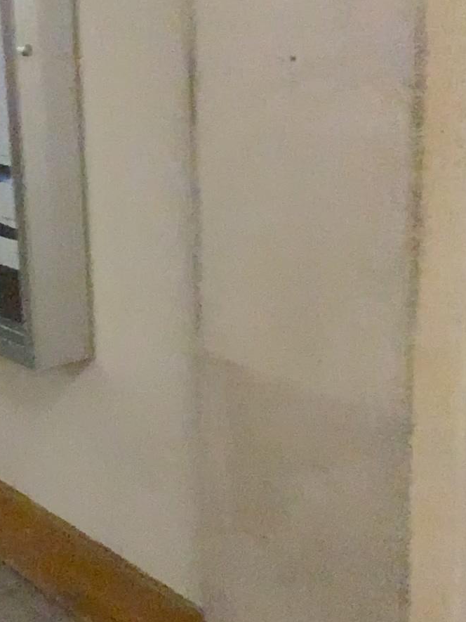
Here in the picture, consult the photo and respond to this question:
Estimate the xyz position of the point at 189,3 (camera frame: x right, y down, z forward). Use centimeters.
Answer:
(-9, -60, 216)

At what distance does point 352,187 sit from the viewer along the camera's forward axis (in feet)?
5.85

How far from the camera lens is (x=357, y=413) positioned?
1.87 metres

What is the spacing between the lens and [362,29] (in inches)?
66.9

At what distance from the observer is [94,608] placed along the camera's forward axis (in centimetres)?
284

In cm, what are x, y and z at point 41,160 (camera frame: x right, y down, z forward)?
(-43, -34, 248)

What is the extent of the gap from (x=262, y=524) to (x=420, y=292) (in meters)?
0.63

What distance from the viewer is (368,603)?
6.43ft

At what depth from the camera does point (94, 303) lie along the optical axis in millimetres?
2674

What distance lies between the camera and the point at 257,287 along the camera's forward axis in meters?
2.00

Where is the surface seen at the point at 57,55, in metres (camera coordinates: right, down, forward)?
(-0.39, -0.57, 2.46)

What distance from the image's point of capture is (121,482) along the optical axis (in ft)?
8.92

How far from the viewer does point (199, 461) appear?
2279mm
